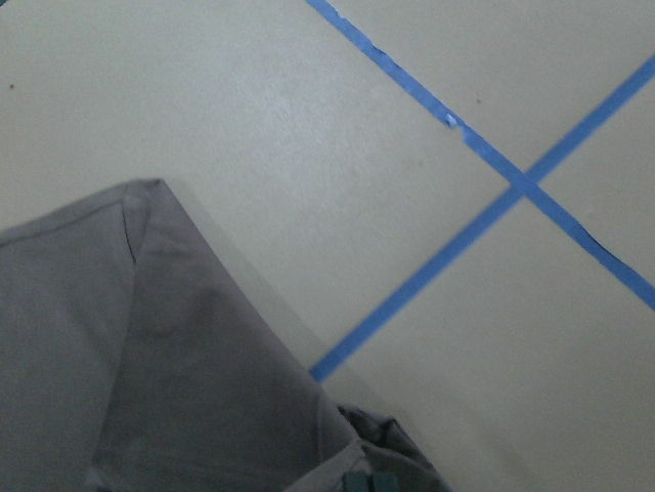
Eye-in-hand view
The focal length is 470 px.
I'd like the distance from the camera to the surface at [289, 442].
A. 25.9 cm
B. 12.5 cm
C. 6.0 cm
A
What depth does the camera see the surface at [466, 363] at?
A. 26.1 cm
B. 50.5 cm
C. 189.5 cm
D. 97.8 cm
A
Distance, the surface at [466, 363] to the surface at [289, 442]?
A. 40.1 cm
B. 16.6 cm
C. 25.8 cm
D. 10.6 cm
D
Nearer to camera: the surface at [372, 478], or the surface at [409, 446]?
A. the surface at [372, 478]
B. the surface at [409, 446]
A
From this vantage point, how far off is the surface at [530, 229]?
A. 18.5 cm
B. 61.2 cm
C. 27.6 cm
D. 41.0 cm
C
